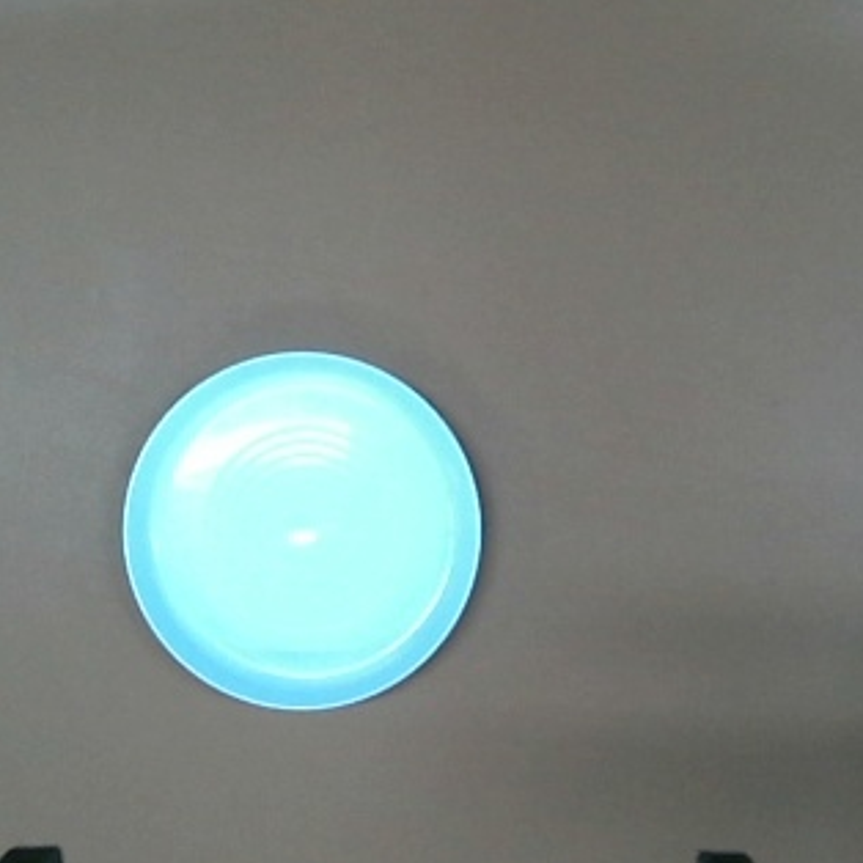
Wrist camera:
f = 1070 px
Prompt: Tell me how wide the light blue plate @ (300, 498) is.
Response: 0.184 m, roughly.

